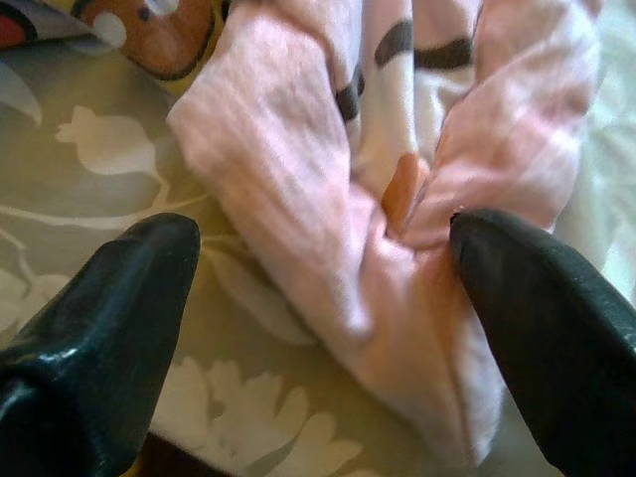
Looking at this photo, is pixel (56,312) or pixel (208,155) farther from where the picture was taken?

pixel (208,155)

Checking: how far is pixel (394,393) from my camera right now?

0.100 metres

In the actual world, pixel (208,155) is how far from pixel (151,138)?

0.052 metres

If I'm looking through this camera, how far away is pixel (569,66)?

0.116 metres

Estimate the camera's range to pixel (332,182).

0.100 metres

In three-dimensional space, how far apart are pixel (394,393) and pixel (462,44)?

0.100 metres

